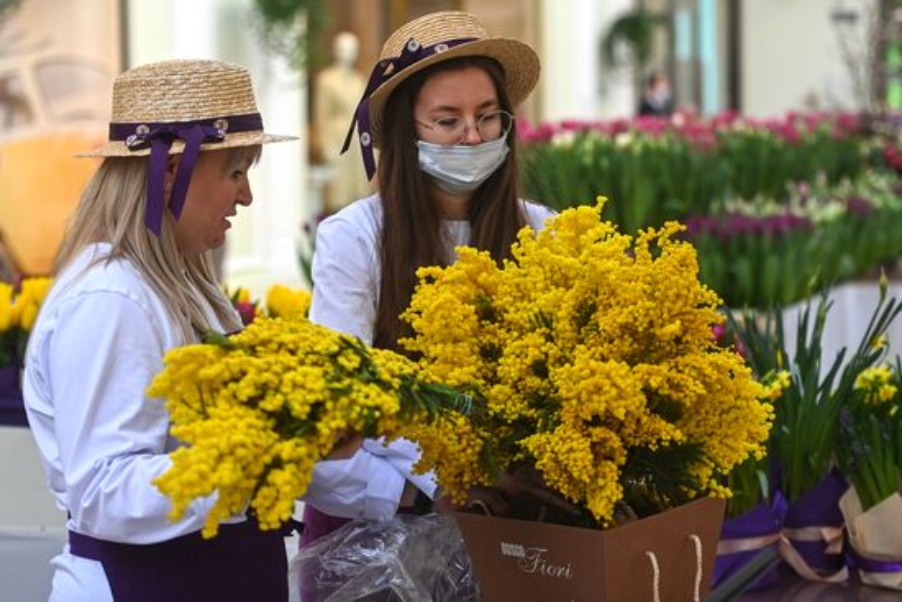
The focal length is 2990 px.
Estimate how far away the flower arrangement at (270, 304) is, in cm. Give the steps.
Edges: (232, 304), (310, 296)
Physical size ≈ 18.2 cm
Size in the image = √((310 - 232)² + (304 - 296)²) = 78 px
Depth = focal length × physical size / size in the image = 2990 × 18.2 / 78 = 697.7 cm
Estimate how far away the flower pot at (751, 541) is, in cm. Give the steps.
Edges: (780, 493), (713, 588)
Physical size ≈ 17.0 cm
Size in the image = √((780 - 713)² + (588 - 493)²) = 116 px
Depth = focal length × physical size / size in the image = 2990 × 17.0 / 116 = 438.2 cm
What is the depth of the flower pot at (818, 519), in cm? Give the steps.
Edges: (833, 469), (835, 582)
Physical size ≈ 17.3 cm
Size in the image = √((835 - 833)² + (582 - 469)²) = 113 px
Depth = focal length × physical size / size in the image = 2990 × 17.3 / 113 = 457.8 cm
